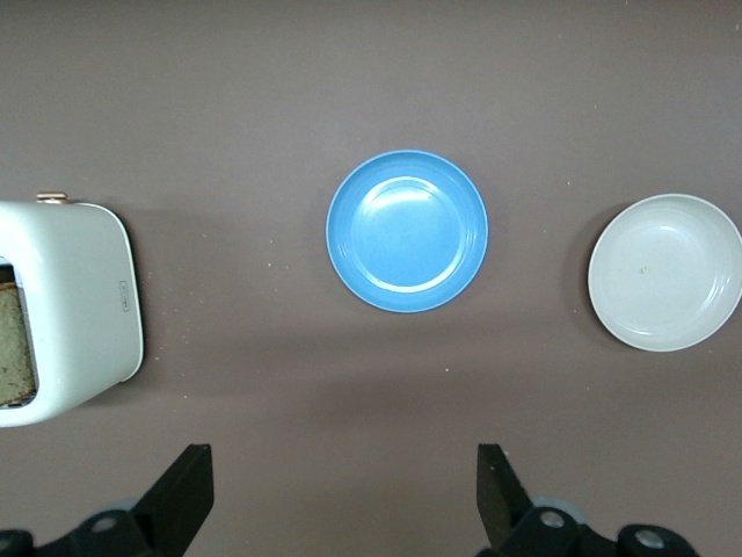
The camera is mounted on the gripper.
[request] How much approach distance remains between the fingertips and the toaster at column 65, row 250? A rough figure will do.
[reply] 29 centimetres
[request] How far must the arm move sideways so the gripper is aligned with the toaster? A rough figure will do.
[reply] 30 centimetres to the left
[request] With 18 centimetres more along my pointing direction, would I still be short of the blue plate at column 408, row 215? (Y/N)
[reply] Y
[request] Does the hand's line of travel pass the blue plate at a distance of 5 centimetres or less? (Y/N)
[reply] N
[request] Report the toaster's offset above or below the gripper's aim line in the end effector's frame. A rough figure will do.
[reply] 7 centimetres up
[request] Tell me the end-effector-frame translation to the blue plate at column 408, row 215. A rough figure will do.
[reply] 5 centimetres to the right, 11 centimetres up, 41 centimetres forward
